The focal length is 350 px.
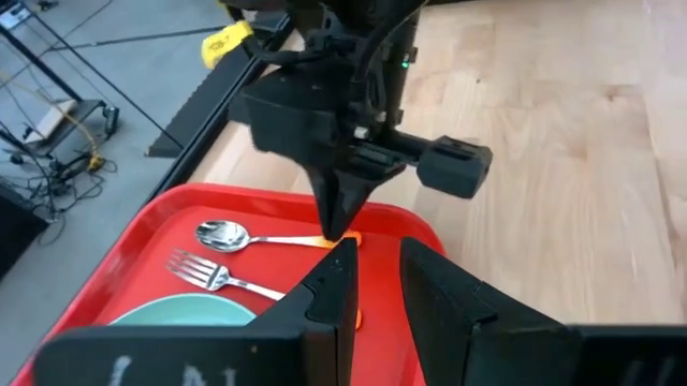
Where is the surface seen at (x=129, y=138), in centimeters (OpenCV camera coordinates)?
(-150.5, -40.1, 239.6)

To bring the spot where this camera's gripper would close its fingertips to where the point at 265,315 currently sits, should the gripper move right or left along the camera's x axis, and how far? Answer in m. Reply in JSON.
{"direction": "left", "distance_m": 0.024}

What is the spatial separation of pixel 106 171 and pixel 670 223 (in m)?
2.669

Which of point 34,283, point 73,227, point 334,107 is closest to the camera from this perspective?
point 334,107

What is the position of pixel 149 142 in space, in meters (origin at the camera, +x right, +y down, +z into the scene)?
(-1.298, -0.360, 2.284)

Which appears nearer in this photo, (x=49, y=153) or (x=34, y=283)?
(x=34, y=283)

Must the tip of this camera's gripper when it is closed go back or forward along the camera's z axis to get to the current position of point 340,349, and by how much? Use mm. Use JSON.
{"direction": "back", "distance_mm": 46}

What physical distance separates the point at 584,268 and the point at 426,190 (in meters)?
0.142

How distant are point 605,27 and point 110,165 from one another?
262.5 centimetres

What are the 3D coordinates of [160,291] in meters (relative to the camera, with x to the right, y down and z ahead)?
(-0.191, 0.097, 0.356)

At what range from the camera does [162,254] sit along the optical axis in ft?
1.269

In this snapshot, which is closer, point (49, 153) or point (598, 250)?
point (598, 250)

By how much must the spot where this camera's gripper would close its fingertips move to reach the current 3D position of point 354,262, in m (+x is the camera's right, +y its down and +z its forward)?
(-0.008, -0.002, -0.021)

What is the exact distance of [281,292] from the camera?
315mm

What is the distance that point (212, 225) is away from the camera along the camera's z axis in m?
0.362

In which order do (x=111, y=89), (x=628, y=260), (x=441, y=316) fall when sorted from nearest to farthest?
(x=441, y=316) < (x=628, y=260) < (x=111, y=89)

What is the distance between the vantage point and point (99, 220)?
6.361ft

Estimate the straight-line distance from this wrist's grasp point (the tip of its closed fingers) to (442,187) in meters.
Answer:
0.102

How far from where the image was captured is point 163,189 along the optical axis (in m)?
0.430

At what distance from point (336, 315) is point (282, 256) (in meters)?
0.286

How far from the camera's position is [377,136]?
0.727ft

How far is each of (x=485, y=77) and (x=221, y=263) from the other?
0.363 meters

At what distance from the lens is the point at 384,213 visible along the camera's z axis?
1.017 feet

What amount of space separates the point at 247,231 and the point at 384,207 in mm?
153

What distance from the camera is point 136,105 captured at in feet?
8.149

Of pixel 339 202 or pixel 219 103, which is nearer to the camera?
pixel 339 202

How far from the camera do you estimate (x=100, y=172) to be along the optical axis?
7.354 feet
